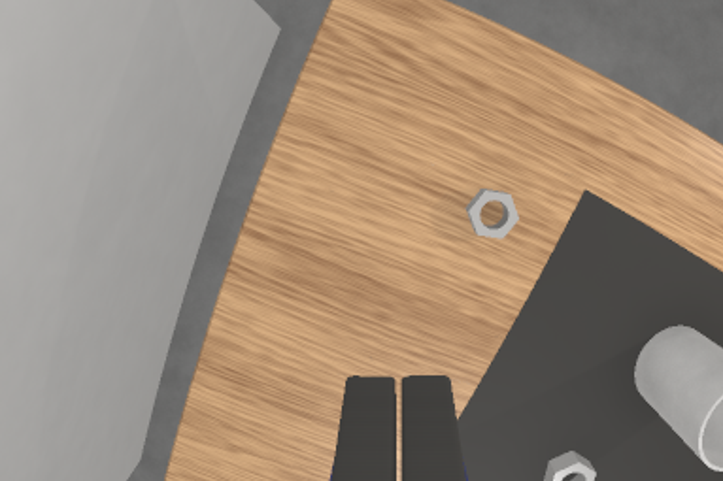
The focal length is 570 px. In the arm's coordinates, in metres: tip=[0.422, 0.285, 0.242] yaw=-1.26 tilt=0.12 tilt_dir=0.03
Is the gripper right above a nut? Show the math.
Nut: at (503, 223)
Going straight down, the gripper lands at: (382, 203)
Offset right in the image ≈ 0.086 m
Offset up in the image ≈ -0.013 m
Image right, in the arm's axes = (cos(yaw), sin(yaw)) = (cos(-1.26), sin(-1.26)) = (0.306, -0.952)
Image up, in the arm's axes = (-sin(yaw), cos(yaw)) = (0.952, 0.306)
Move = offset right × image right + offset up × image up = 0.086 × (0.306, -0.952) + (-0.013) × (0.952, 0.306) = (0.014, -0.086) m
New position = tip + move = (0.422, 0.285) + (0.014, -0.086) = (0.436, 0.199) m
Length of the move = √(0.014² + (-0.086)²) = 0.087 m
Lined up (within 0.02 m)? 0.087 ≥ 0.02, so no
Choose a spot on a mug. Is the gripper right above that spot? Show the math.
Mug: at (699, 383)
Going straight down, the gripper lands at: (382, 203)
Offset right in the image ≈ 0.220 m
Offset up in the image ≈ -0.114 m
Image right, in the arm's axes = (cos(yaw), sin(yaw)) = (cos(-1.26), sin(-1.26)) = (0.306, -0.952)
Image up, in the arm's axes = (-sin(yaw), cos(yaw)) = (0.952, 0.306)
Move = offset right × image right + offset up × image up = 0.220 × (0.306, -0.952) + (-0.114) × (0.952, 0.306) = (-0.041, -0.244) m
New position = tip + move = (0.422, 0.285) + (-0.041, -0.244) = (0.381, 0.041) m
Length of the move = √((-0.041)² + (-0.244)²) = 0.247 m
Lined up (within 0.02 m)? 0.247 ≥ 0.02, so no
